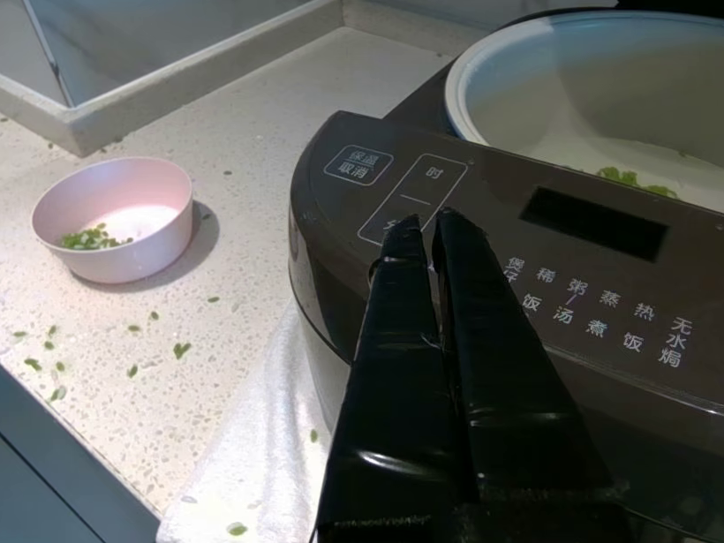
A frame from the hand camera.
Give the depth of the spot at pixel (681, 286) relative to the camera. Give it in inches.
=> Around 5.9 in
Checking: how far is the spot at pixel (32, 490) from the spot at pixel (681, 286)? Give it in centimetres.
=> Around 83.4 cm
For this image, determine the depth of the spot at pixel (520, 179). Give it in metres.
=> Around 0.188 m
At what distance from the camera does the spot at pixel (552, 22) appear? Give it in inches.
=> Around 13.8 in
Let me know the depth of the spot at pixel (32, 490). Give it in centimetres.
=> Around 75.3 cm
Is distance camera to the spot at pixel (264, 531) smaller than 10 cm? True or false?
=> False
